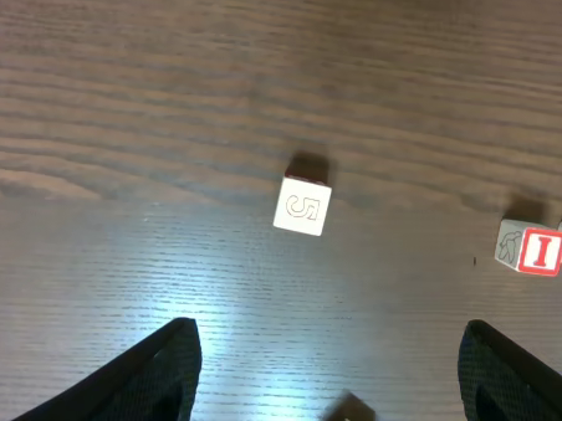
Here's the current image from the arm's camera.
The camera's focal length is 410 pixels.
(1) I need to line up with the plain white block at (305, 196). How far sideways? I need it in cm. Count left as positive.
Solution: +1.2
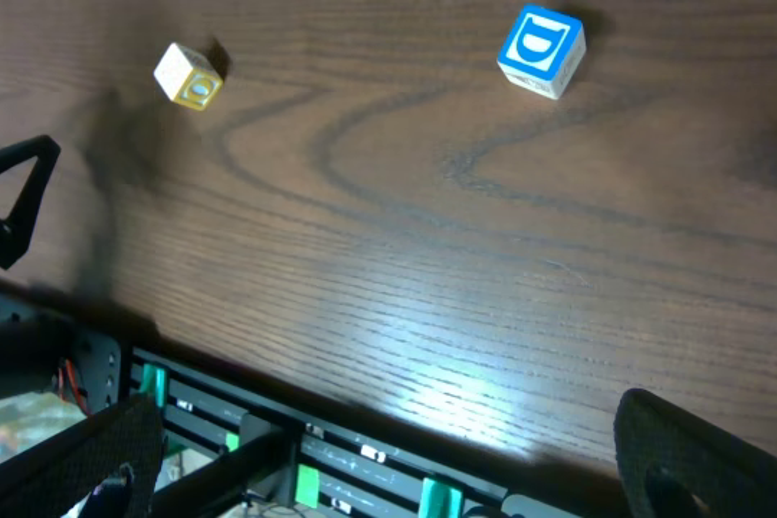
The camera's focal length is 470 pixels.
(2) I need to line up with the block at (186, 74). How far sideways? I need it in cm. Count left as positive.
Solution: +13.7
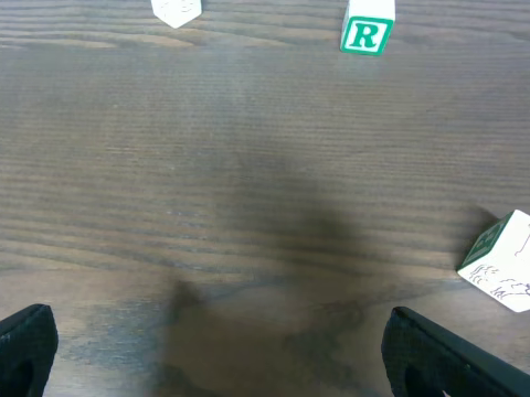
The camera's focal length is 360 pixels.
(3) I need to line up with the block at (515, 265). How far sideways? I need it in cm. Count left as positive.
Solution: -13.0
